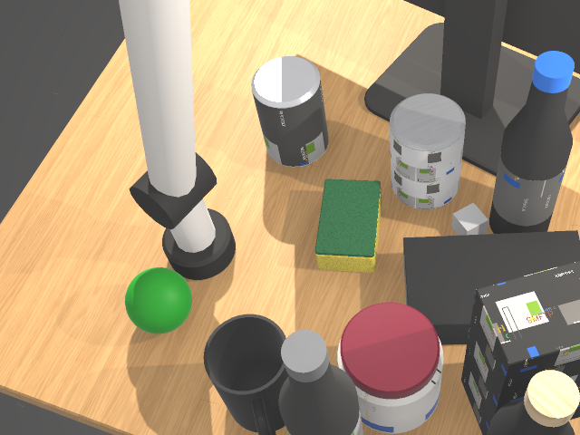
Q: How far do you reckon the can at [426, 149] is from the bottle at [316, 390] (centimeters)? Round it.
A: 30
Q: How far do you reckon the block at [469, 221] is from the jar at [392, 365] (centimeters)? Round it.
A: 21
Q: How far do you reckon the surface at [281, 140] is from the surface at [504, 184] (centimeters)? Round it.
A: 25
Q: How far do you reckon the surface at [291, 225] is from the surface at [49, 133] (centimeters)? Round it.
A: 115
